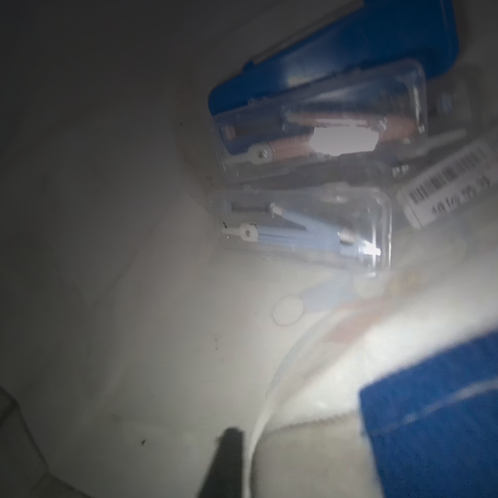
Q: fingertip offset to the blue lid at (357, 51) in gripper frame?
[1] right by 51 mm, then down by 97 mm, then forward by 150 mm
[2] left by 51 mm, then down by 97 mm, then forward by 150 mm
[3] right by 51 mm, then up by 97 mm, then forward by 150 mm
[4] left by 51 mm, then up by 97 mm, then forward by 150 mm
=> [3] right by 51 mm, then up by 97 mm, then forward by 150 mm
